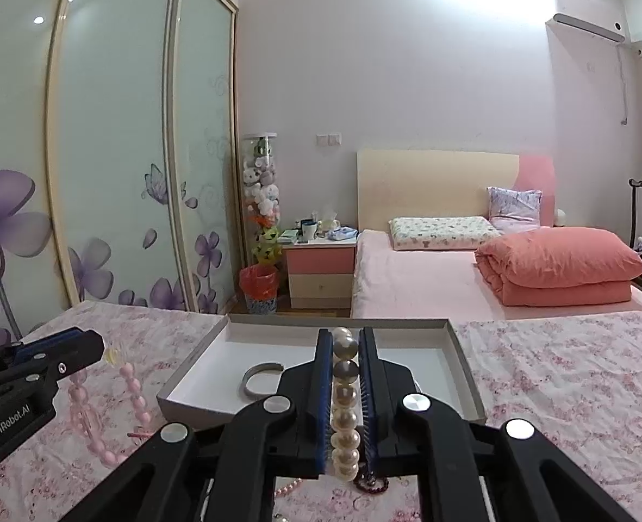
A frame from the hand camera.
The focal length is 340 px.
If I drew a straight line from the spot at (x=179, y=270) to the spot at (x=448, y=124), how long would it be in metres? -> approximately 2.01 m
Now find how far the spot at (x=236, y=270) is from the spot at (x=482, y=73). Answer in metres. -> approximately 2.37 m
Depth reading at the spot at (x=556, y=30) in metres? -> approximately 1.72 m
Find the distance between the spot at (x=236, y=270) and the camera. Answer in metres. -> approximately 2.47 m
